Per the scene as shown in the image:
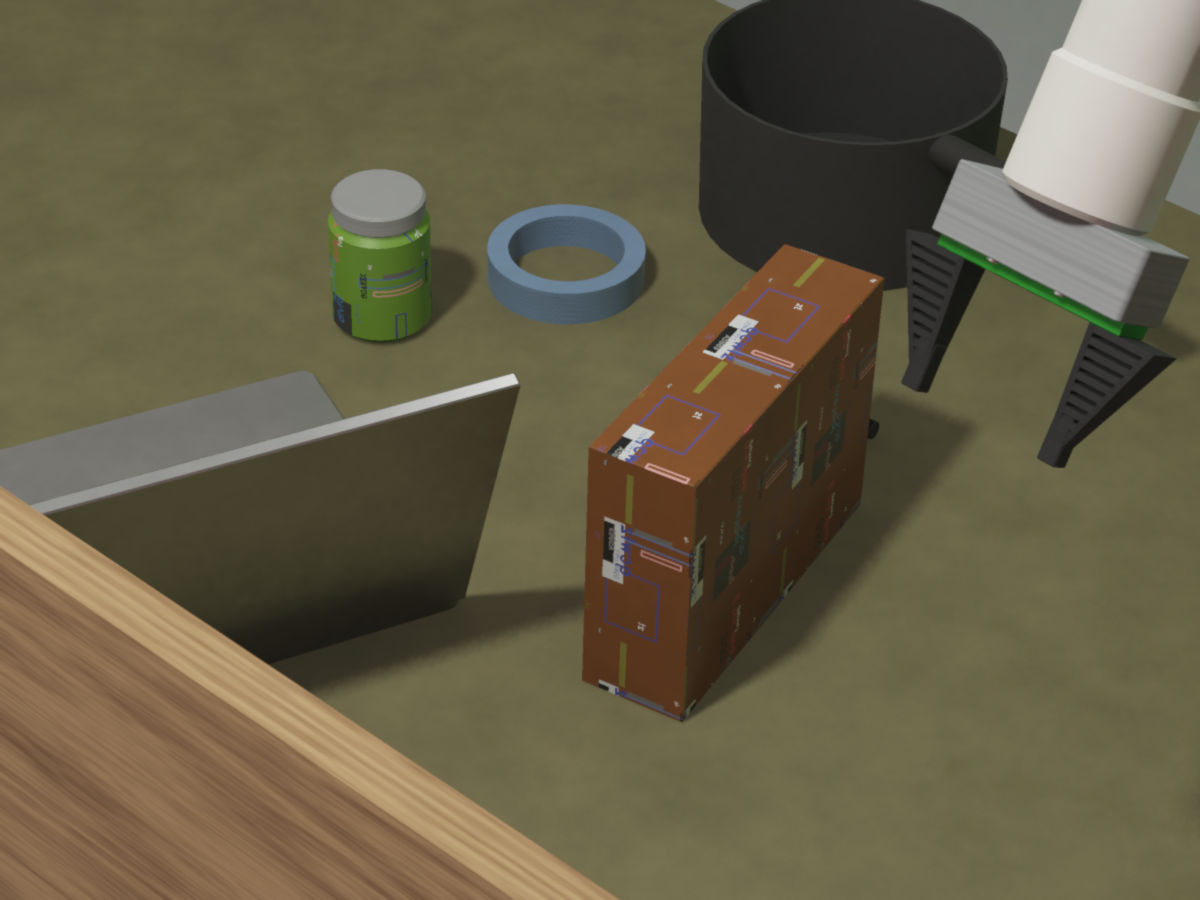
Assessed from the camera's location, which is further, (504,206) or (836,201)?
(504,206)

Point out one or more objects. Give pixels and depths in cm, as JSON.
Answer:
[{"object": "pot", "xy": [841, 97], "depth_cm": 196.4}]

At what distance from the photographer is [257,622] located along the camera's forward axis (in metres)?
1.495

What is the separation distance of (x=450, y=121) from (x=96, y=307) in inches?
12.59

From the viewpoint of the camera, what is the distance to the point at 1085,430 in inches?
43.01

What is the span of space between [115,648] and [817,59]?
1.156 meters

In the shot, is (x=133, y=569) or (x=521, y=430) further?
(x=521, y=430)

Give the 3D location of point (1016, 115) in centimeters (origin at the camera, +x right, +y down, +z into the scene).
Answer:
(49.2, -39.5, 331.5)

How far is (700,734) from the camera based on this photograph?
59.30 inches

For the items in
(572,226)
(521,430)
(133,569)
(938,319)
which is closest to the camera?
(938,319)

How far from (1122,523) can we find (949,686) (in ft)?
0.605

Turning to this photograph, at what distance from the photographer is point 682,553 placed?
4.730 feet

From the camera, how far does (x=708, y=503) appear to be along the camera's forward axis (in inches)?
56.48

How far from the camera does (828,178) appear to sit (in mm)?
1780

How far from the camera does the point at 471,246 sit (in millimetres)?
1866

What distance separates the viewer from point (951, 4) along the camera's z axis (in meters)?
3.521

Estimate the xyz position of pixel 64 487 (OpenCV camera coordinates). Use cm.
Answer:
(-31.2, 2.2, 163.8)

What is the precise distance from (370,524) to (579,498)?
22.9cm
